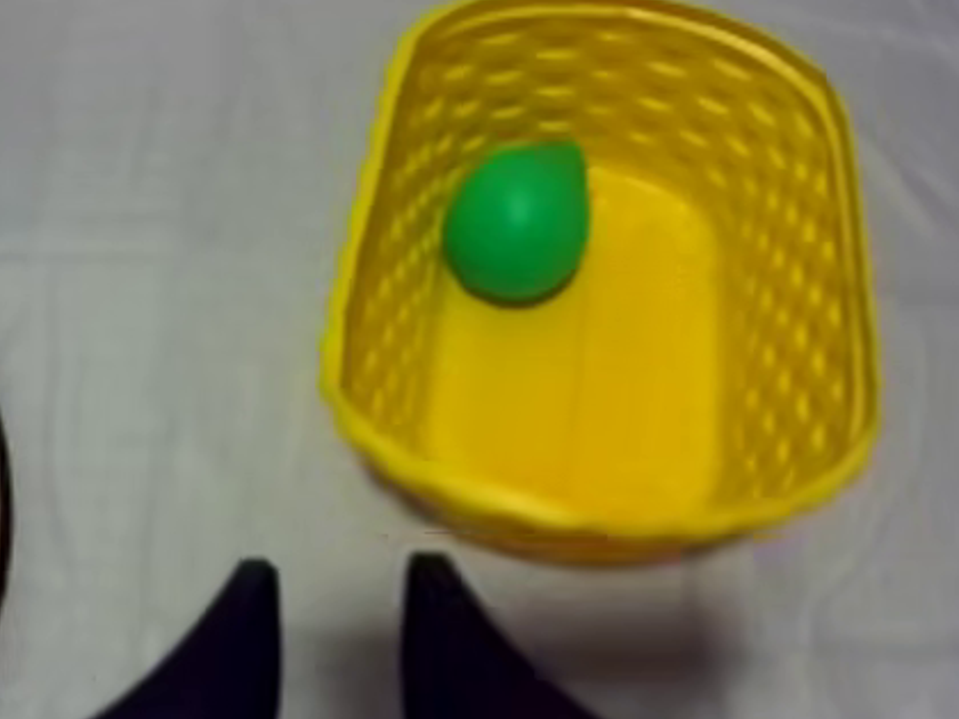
Does the green toy pear at <514, 222> fit in 2.7 cm of space side to side? Write 1 for yes and 0 for no.

0

